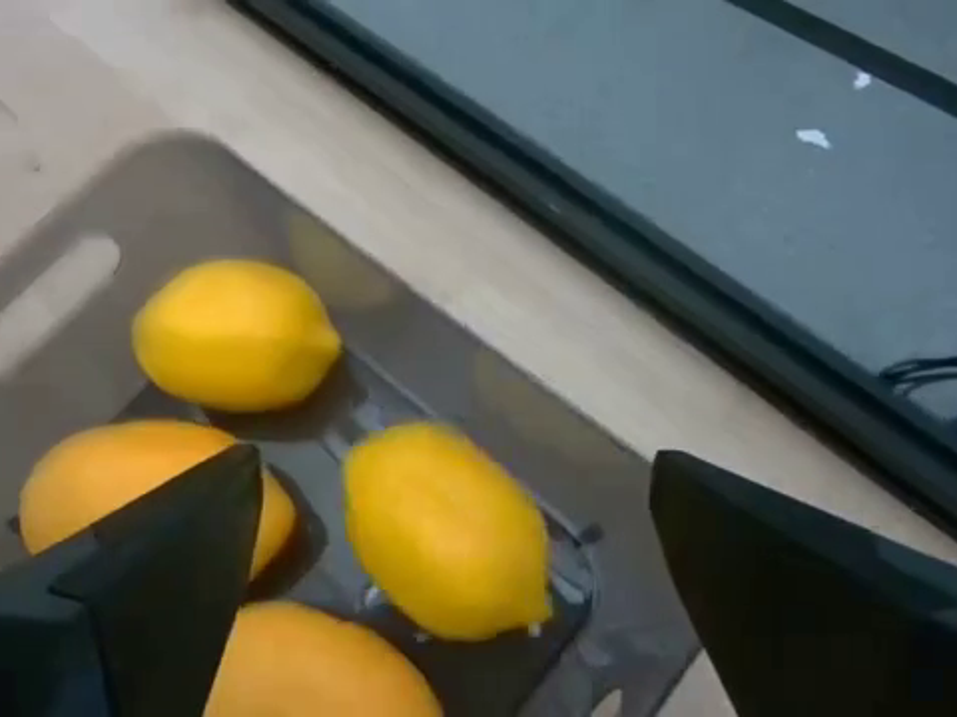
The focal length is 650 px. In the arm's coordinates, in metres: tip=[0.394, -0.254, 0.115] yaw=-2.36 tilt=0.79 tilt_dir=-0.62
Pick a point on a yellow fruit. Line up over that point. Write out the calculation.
Yellow fruit: pixel (447, 528)
Going straight down, the gripper lands at: (485, 535)
Error right in the picture ≈ -0.011 m
Error up in the picture ≈ 0.002 m
Picture right, in the arm's axes = (cos(yaw), sin(yaw)) = (cos(-2.36), sin(-2.36)) = (-0.710, -0.704)
Picture up, in the arm's axes = (-sin(yaw), cos(yaw)) = (0.704, -0.710)
Move = error right × picture right + error up × picture up = -0.011 × (-0.710, -0.704) + 0.002 × (0.704, -0.710) = (0.009, 0.006) m
Target = tip + move = (0.394, -0.254) + (0.009, 0.006) = (0.403, -0.248) m
Length of the move = √(0.009² + 0.006²) = 0.011 m
Lined up before moving (within 0.02 m)? 0.011 < 0.02, so yes
